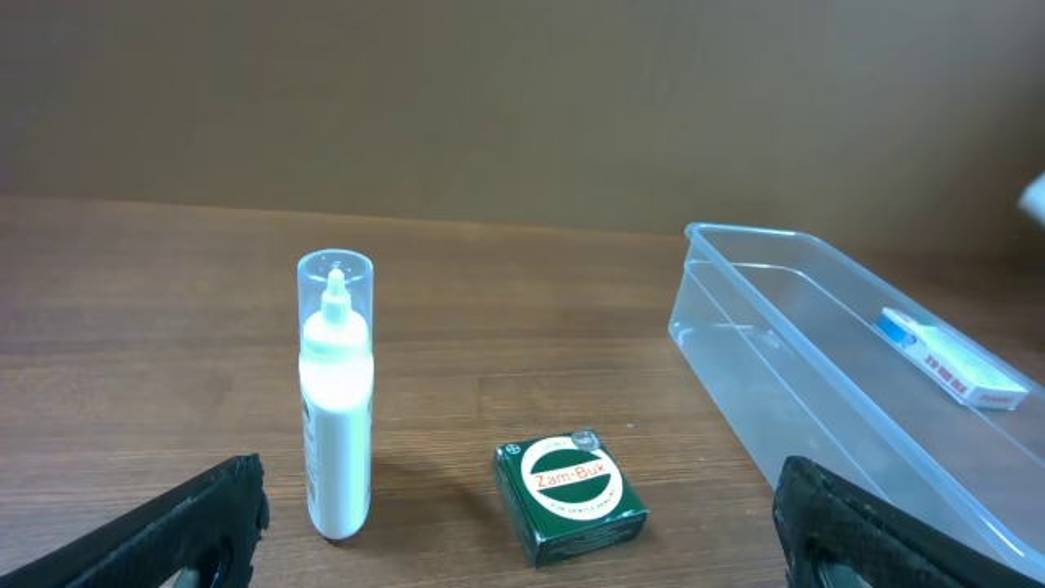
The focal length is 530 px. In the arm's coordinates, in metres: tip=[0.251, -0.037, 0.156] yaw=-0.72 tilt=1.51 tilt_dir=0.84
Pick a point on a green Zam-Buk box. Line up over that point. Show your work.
Green Zam-Buk box: at (578, 513)
Where the gripper would land: below the picture
Gap right in the picture ≈ 0.052 m
Gap up in the picture ≈ 0.112 m
Picture right, in the arm's axes = (cos(yaw), sin(yaw)) = (cos(-0.72), sin(-0.72)) = (0.752, -0.659)
Picture up, in the arm's axes = (-sin(yaw), cos(yaw)) = (0.659, 0.752)
Move = gap right × picture right + gap up × picture up = 0.052 × (0.752, -0.659) + 0.112 × (0.659, 0.752) = (0.113, 0.050) m
Target = tip + move = (0.251, -0.037) + (0.113, 0.050) = (0.364, 0.013) m
Length of the move = √(0.113² + 0.050²) = 0.124 m
Lined up before the move (within 0.02 m)? 0.124 ≥ 0.02, so no
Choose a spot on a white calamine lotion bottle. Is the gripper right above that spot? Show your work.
White calamine lotion bottle: at (335, 270)
Where the gripper would land: below the picture
Gap right in the picture ≈ -0.069 m
Gap up in the picture ≈ 0.118 m
Picture right, in the arm's axes = (cos(yaw), sin(yaw)) = (cos(-0.72), sin(-0.72)) = (0.752, -0.659)
Picture up, in the arm's axes = (-sin(yaw), cos(yaw)) = (0.659, 0.752)
Move = gap right × picture right + gap up × picture up = -0.069 × (0.752, -0.659) + 0.118 × (0.659, 0.752) = (0.026, 0.134) m
Target = tip + move = (0.251, -0.037) + (0.026, 0.134) = (0.277, 0.097) m
Length of the move = √(0.026² + 0.134²) = 0.136 m
Lined up (within 0.02 m)? 0.136 ≥ 0.02, so no
